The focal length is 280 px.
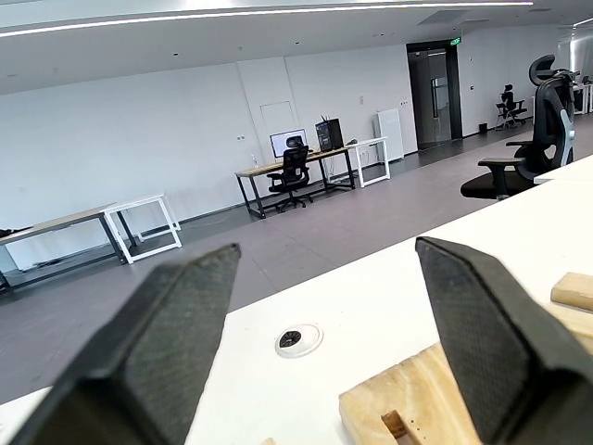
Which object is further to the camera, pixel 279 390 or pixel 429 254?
pixel 279 390

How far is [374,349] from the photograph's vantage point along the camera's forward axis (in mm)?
317

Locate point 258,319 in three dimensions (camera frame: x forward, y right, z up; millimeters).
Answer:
(412, -73, -122)

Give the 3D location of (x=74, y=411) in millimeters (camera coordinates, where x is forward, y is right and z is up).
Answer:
(45, -38, -28)

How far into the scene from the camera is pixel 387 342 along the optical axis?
32.4 cm

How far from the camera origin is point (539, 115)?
128.4cm

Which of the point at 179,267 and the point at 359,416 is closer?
the point at 179,267

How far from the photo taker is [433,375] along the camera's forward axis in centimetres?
22.1

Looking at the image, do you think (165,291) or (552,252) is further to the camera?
(552,252)

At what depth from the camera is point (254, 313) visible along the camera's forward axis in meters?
0.427

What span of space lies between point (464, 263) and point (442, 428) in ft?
0.566

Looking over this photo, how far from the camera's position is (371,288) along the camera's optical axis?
1.407 ft

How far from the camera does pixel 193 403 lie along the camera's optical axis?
6.7 centimetres

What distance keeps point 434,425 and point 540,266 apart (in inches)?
12.50

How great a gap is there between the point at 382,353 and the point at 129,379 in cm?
30.2

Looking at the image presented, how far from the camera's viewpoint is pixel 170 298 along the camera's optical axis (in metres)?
0.061

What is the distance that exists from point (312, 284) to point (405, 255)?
177 millimetres
